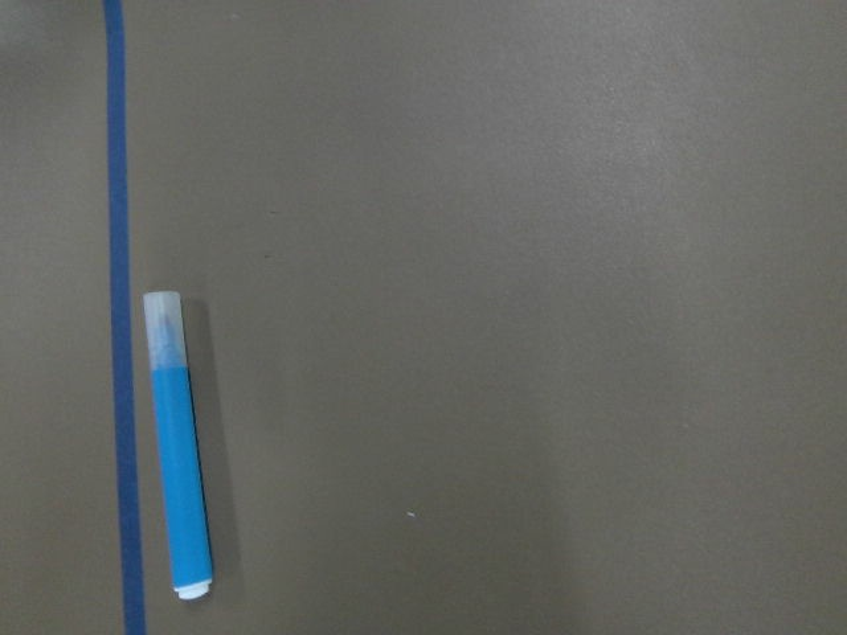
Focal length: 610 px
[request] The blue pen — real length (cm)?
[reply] 13.3 cm
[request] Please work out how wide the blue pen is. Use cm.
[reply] 1.6 cm
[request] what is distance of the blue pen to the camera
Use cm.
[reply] 27.5 cm
